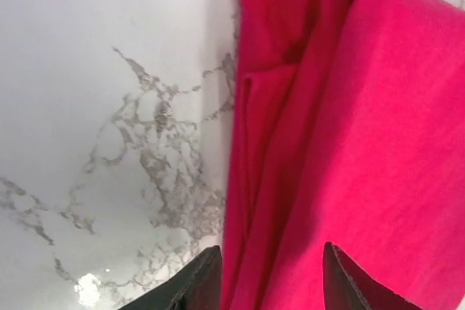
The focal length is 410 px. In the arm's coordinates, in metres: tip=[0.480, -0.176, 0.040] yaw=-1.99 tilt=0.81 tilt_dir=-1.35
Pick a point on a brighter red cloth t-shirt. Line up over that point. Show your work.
Brighter red cloth t-shirt: pixel (392, 109)
Where the gripper would land: (246, 241)
Error right in the image: about 0.055 m
Error up in the image: about 0.046 m
Image right, in the arm's axes = (cos(yaw), sin(yaw)) = (cos(-1.99), sin(-1.99)) = (-0.407, -0.913)
Image up, in the arm's axes = (-sin(yaw), cos(yaw)) = (0.913, -0.407)
Move = error right * image right + error up * image up = 0.055 * (-0.407, -0.913) + 0.046 * (0.913, -0.407) = (0.020, -0.069) m
New position = tip + move = (0.480, -0.176) + (0.020, -0.069) = (0.500, -0.245) m
Distance to move = sqrt(0.020^2 + (-0.069)^2) = 0.072 m
Lined up before the move (within 0.02 m)? 0.072 >= 0.02, so no
